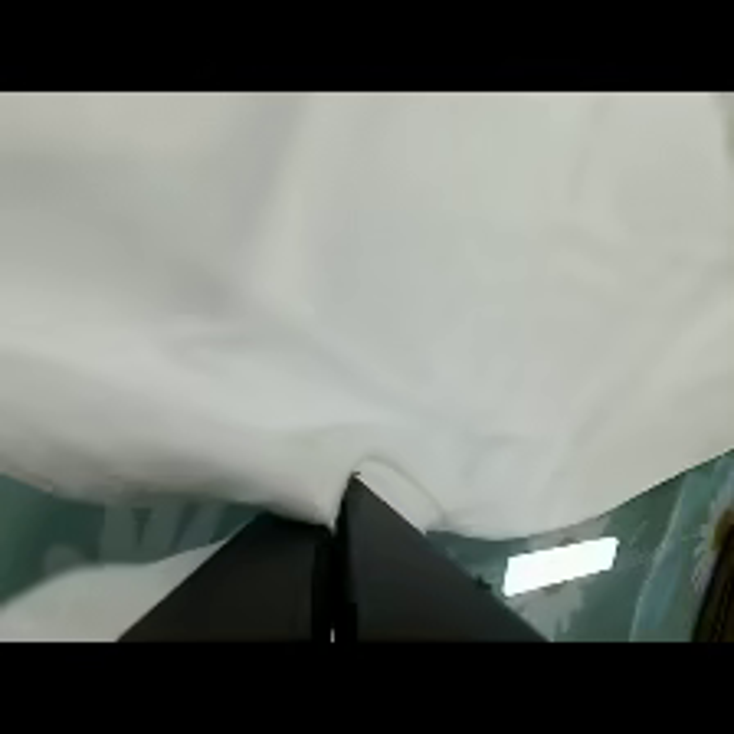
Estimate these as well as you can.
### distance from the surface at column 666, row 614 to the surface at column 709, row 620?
0.132 metres

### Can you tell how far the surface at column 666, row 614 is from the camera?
0.670 metres

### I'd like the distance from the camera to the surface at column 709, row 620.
0.768 metres

